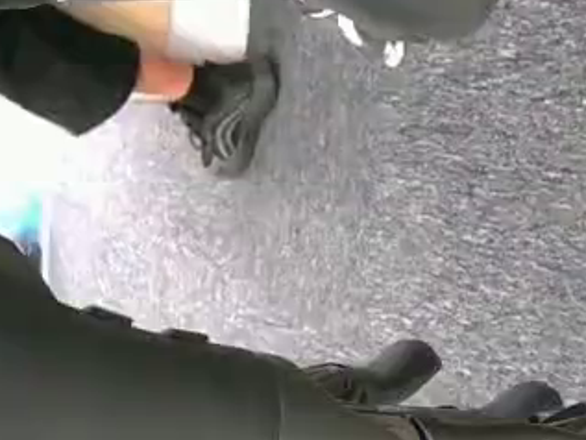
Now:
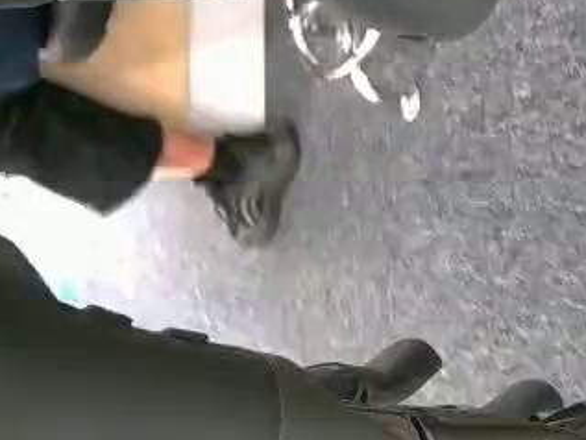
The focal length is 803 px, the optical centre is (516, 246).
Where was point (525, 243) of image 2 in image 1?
[496, 202]
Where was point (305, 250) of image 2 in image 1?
[278, 186]
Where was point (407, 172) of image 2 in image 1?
[385, 120]
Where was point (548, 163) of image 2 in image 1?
[525, 126]
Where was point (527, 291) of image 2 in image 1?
[494, 250]
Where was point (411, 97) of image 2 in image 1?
[395, 43]
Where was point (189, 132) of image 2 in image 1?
[168, 56]
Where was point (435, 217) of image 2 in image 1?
[410, 167]
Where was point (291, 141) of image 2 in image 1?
[271, 74]
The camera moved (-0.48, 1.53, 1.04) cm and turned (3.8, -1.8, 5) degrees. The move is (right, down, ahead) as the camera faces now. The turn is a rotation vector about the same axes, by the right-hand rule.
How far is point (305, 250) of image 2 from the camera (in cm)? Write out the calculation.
In image 1: (278, 186)
Lens distortion: small
Corrected for the turn = (278, 186) rotated by (-3.8, 1.8, -5) degrees = (304, 259)
Parallax in y = 259 - 250 = 9 px, too small to triangulate
Depth by eye ≈ 119.2 cm
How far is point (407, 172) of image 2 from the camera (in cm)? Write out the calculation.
In image 1: (385, 120)
Lens distortion: small
Corrected for the turn = (385, 120) rotated by (-3.8, 1.8, -5) degrees = (404, 185)
Parallax in y = 185 - 172 = 13 px
Pixels from centre = 185 - 246 = -61 px
Depth = (focal length · move down - pixels from centre · move ahead) / parallax = (803 · 1.53 - (-61) · 1.04) / 13 = (1228.59 - (-63.44)) / 13 = 1292.03 / 13 = 99.4 cm
